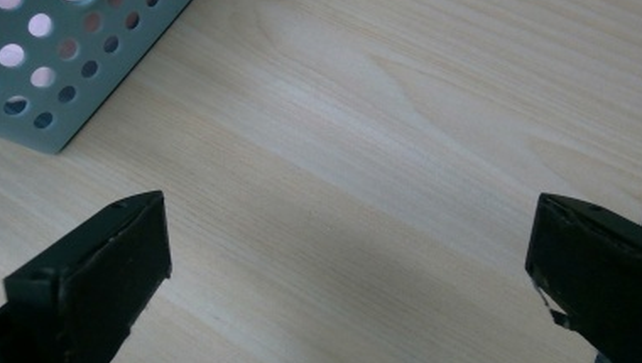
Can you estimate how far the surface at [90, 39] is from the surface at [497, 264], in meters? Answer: Around 0.202 meters.
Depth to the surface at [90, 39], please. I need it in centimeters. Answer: Around 15.5 centimeters.
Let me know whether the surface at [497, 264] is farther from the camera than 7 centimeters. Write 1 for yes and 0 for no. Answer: 1
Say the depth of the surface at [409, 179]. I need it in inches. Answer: Around 6.8 inches.
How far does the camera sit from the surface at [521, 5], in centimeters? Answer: Around 19.5 centimeters.
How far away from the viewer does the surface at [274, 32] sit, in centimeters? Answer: Around 19.3 centimeters.
